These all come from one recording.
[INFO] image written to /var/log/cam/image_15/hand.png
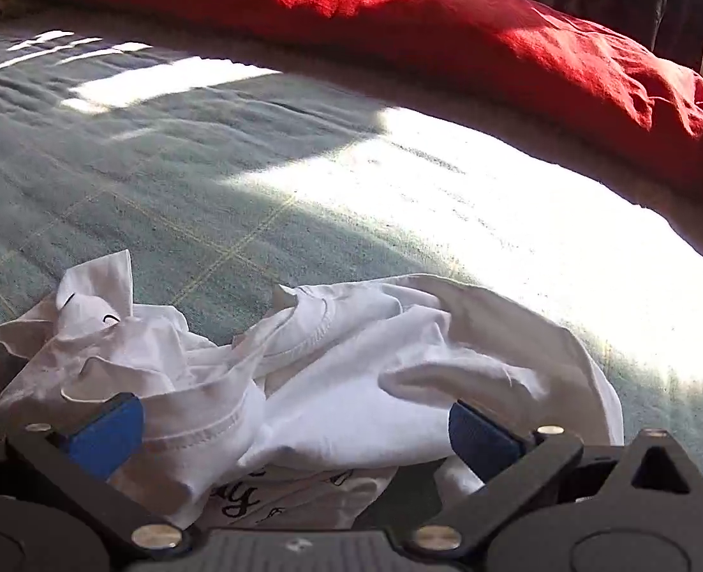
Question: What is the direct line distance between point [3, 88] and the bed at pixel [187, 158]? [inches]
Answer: 16.8

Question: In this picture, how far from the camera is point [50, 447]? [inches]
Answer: 3.0

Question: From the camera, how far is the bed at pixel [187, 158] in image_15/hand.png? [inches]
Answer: 18.5

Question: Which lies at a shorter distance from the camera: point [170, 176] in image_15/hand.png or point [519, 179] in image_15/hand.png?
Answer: point [170, 176] in image_15/hand.png

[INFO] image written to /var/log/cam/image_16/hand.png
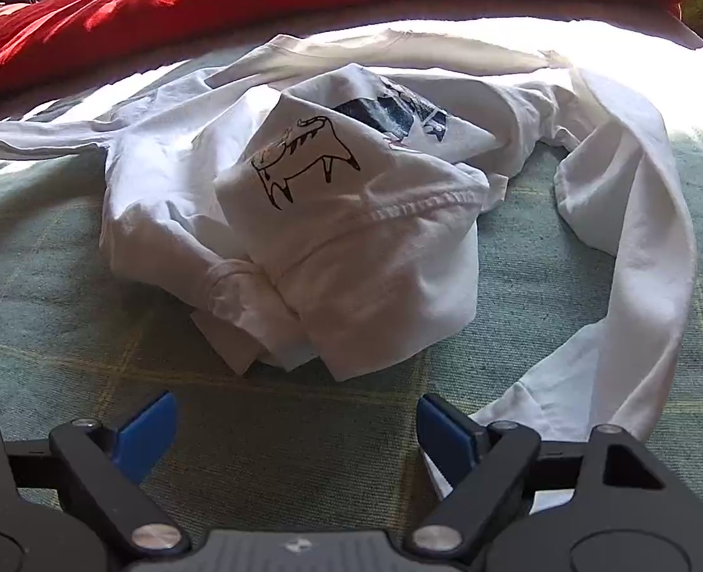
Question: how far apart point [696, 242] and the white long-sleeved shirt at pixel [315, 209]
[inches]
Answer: 9.6

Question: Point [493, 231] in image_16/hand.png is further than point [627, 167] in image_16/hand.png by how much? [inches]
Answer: 2.2

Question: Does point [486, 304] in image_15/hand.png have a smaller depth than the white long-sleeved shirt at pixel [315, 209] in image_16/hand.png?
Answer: No

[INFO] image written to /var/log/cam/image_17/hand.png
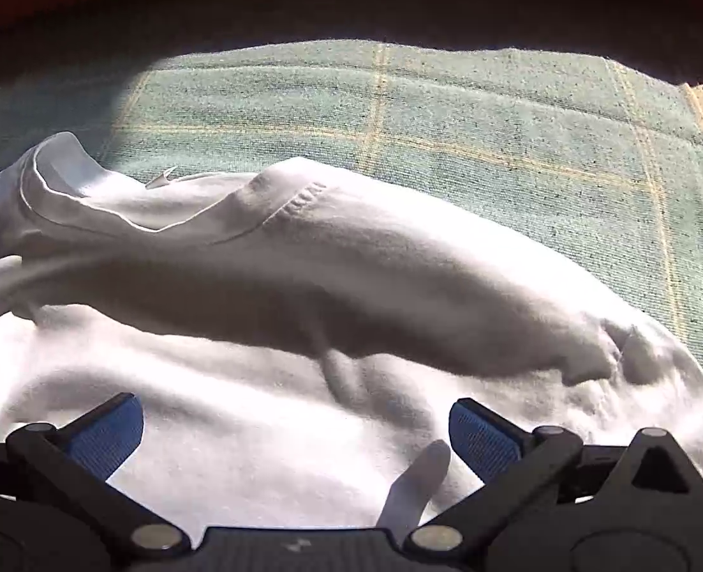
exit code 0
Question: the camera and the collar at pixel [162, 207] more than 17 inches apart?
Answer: No

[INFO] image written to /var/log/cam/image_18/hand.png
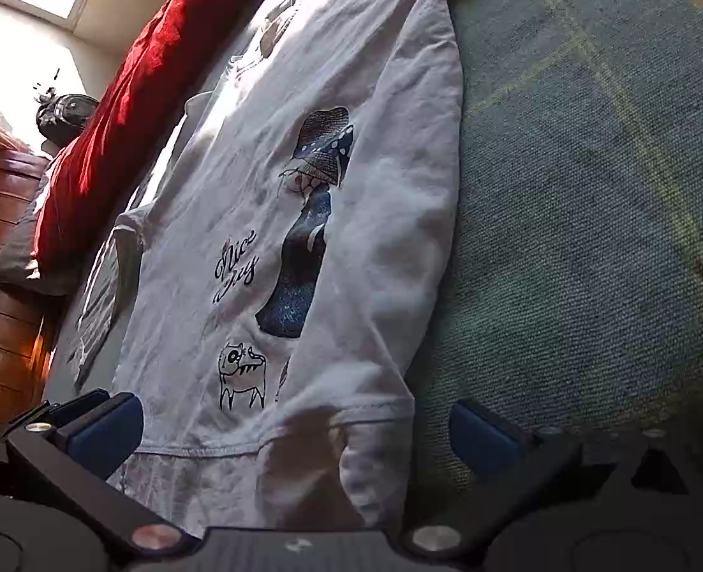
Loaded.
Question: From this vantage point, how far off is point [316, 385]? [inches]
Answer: 7.4

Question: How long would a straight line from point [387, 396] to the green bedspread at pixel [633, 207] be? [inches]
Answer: 4.3

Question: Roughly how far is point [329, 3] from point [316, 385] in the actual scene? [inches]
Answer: 13.5

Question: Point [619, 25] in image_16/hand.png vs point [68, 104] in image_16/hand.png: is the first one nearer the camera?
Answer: Yes

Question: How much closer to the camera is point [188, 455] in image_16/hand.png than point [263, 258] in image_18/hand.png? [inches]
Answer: 3.6

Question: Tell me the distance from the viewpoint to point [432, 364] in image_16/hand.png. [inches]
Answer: 8.6

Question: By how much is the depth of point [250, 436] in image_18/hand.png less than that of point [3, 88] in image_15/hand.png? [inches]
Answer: 12.0

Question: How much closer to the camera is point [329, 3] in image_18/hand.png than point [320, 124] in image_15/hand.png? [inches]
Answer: 7.2

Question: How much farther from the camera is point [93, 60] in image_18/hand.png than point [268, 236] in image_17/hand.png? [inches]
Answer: 84.2

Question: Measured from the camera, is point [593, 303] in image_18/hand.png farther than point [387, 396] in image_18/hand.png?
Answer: No

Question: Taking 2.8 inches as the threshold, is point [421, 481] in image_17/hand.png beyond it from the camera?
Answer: Yes

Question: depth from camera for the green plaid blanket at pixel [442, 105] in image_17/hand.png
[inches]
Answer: 9.5

